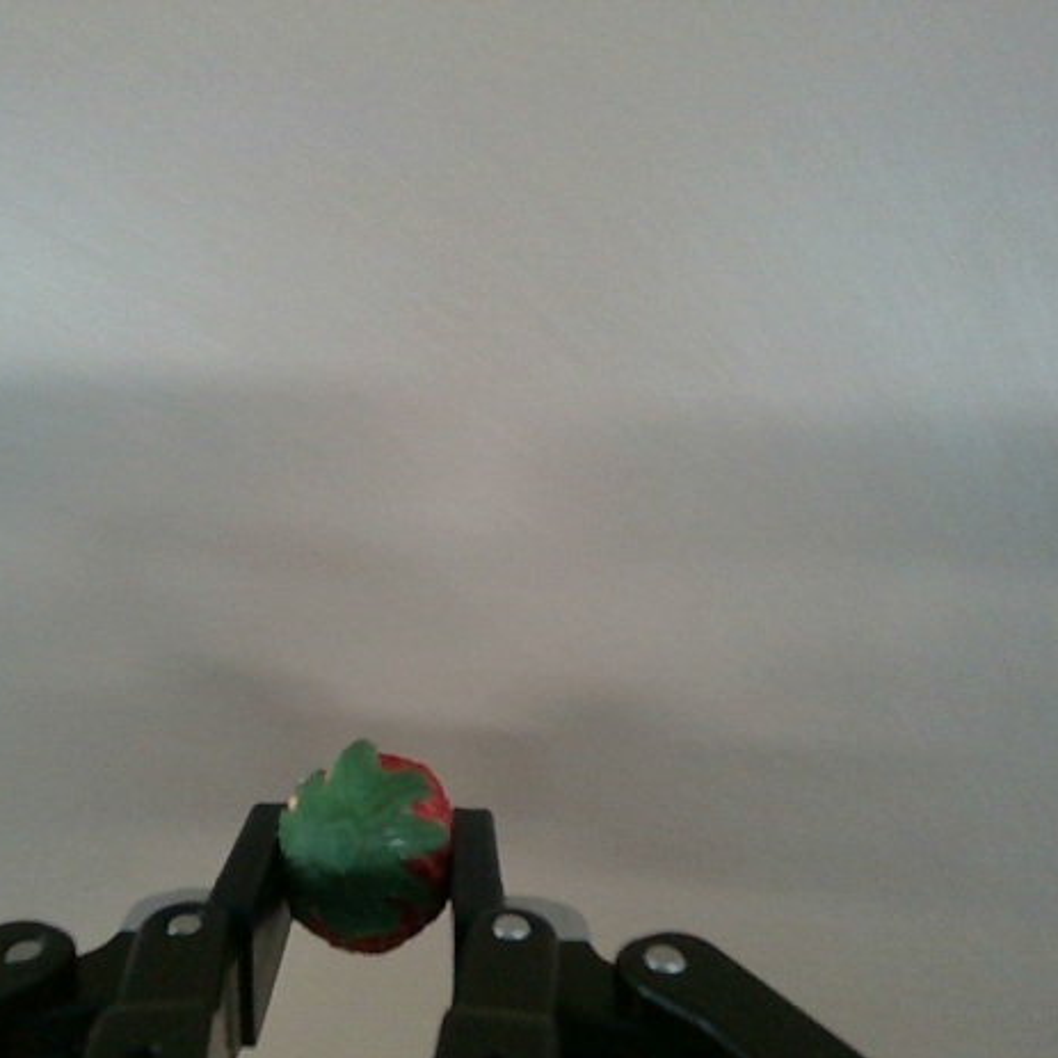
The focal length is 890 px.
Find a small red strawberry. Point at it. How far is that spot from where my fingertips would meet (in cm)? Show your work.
Where the fingertips would meet: pixel (369, 893), depth ≈ 16.4 cm
Small red strawberry: pixel (364, 823), depth ≈ 13.2 cm
Ahead = object depth − fingertip depth = 13.2 − 16.4 = -3.2 cm
Right of the fingertips ≈ 0.1 cm
Down from the fingertips ≈ -2.3 cm
Total distance = √(ahead² + right² + down²) = √((-3.2)² + 0.1² + (-2.3)²) = 3.9 cm
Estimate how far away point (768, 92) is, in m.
0.178
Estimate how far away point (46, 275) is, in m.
0.197
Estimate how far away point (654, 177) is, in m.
0.183
